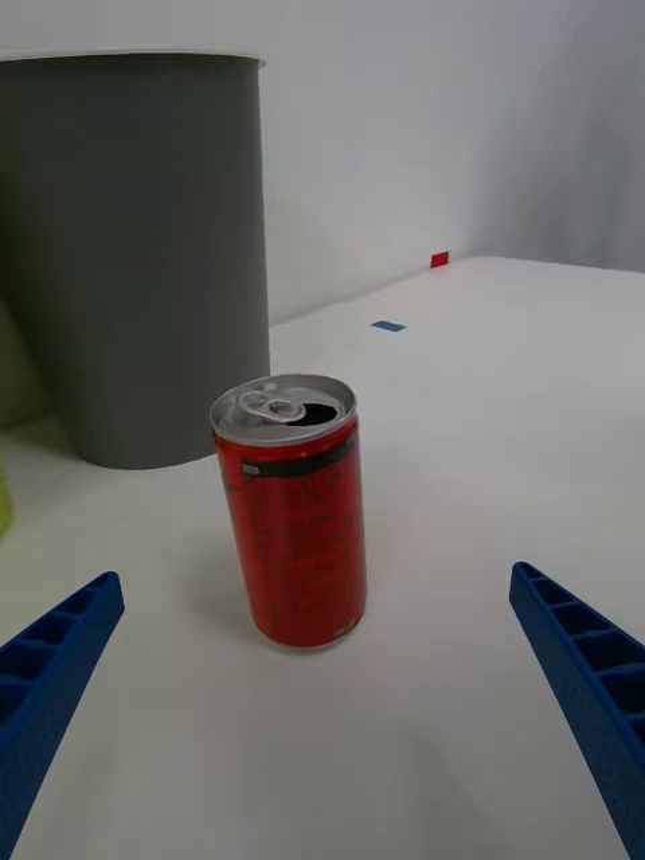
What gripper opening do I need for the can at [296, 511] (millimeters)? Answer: 49
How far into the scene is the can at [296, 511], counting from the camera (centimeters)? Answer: 18.0
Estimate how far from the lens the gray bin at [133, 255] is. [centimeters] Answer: 28.2
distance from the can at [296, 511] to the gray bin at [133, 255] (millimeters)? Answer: 183
